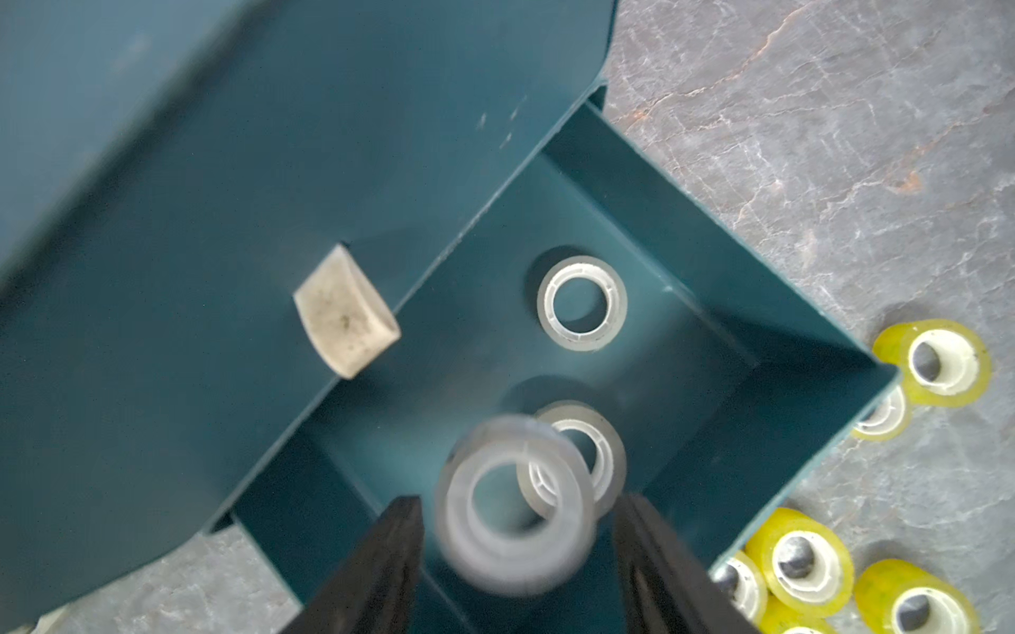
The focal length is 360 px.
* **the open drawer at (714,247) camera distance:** 13 cm
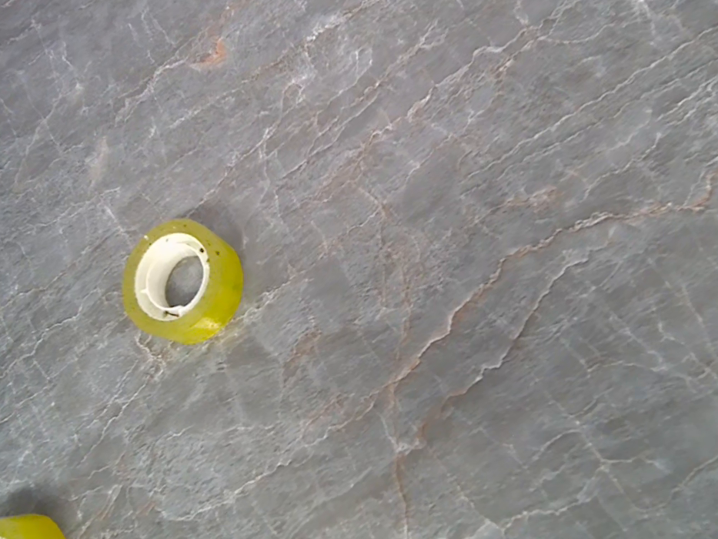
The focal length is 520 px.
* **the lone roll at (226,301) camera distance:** 22 cm
